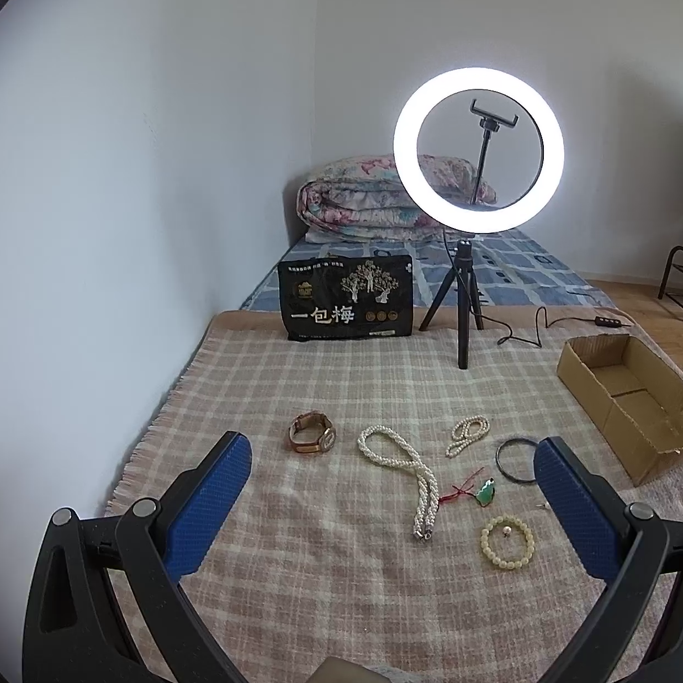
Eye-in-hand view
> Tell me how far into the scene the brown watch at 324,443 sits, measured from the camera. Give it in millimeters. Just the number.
395
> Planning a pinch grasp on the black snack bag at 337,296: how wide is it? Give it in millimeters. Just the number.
145
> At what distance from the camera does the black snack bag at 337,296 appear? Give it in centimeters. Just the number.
58.8
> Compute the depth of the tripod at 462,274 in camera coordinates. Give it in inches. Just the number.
21.3
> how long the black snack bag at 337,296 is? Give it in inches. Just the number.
9.3
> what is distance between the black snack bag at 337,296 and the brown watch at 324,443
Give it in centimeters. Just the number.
28.0
